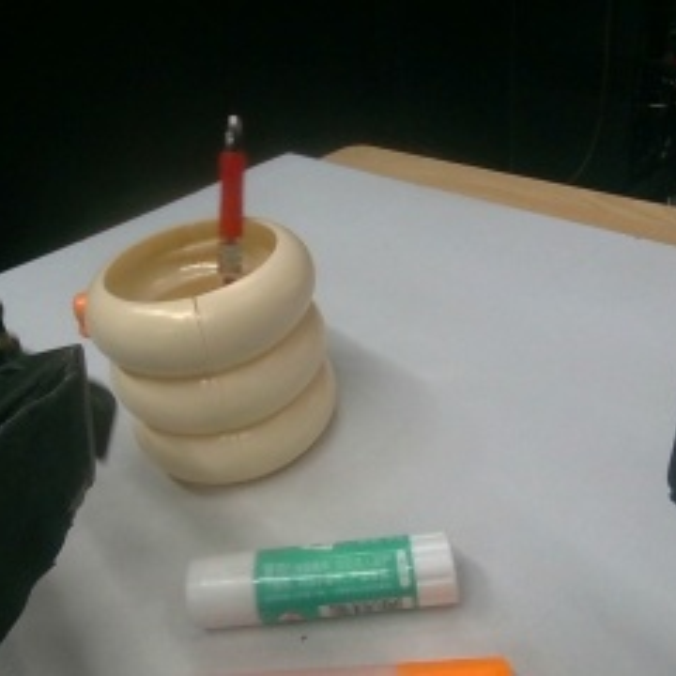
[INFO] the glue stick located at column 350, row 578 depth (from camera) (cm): 21.2
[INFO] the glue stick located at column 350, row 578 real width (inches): 1.0
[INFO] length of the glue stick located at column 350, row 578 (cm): 9.5
